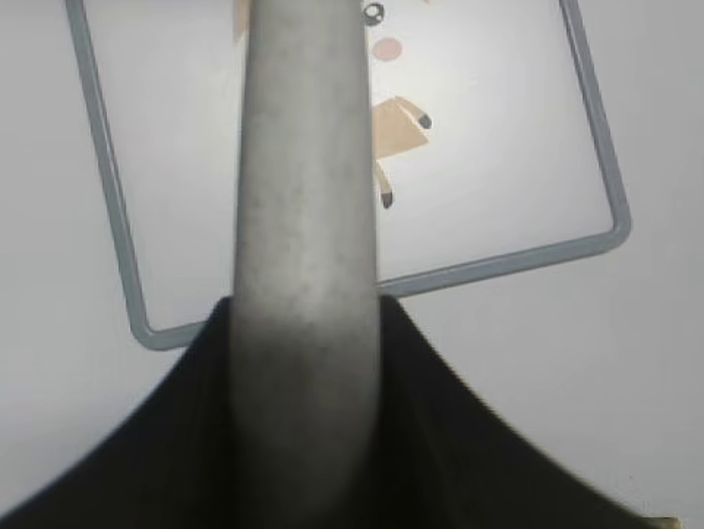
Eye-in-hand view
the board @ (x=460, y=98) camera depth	316 mm
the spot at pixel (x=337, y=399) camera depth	86 mm
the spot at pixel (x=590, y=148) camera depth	321 mm
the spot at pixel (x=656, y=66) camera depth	323 mm
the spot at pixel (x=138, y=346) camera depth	318 mm
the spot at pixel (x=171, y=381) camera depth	91 mm
